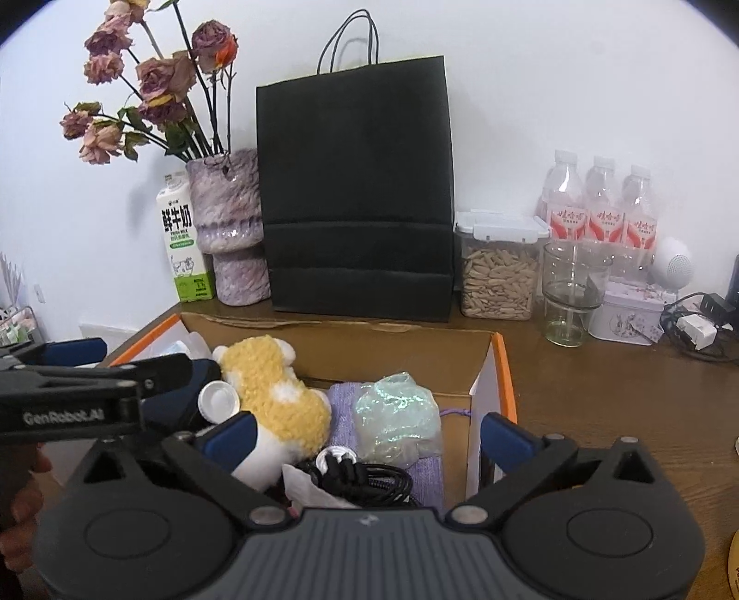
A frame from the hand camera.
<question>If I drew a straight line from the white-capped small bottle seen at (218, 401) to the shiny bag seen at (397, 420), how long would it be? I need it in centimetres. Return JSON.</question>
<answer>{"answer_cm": 12}</answer>
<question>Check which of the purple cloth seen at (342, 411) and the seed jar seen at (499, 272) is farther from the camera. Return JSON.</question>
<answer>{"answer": "seed jar"}</answer>
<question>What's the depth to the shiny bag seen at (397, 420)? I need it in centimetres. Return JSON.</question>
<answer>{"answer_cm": 21}</answer>
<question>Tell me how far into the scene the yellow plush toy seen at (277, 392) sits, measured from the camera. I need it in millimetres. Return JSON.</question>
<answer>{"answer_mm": 227}</answer>
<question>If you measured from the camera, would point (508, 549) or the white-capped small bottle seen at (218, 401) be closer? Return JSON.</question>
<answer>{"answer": "point (508, 549)"}</answer>
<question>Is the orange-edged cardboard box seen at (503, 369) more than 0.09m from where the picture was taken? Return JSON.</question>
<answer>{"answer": true}</answer>
